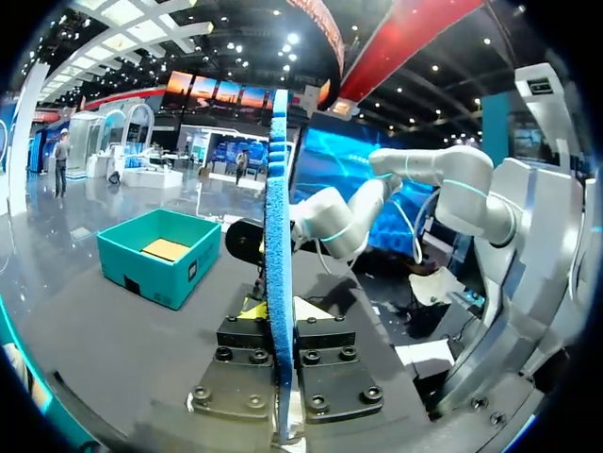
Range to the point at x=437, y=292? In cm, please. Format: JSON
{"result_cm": 158.3}
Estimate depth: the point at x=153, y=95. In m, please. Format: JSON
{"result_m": 4.502}
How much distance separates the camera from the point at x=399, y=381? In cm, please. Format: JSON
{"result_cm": 32.8}
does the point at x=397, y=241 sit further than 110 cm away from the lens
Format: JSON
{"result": true}
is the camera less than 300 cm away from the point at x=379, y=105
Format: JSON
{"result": false}
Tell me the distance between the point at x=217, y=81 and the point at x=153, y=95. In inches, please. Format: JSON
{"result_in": 96.3}
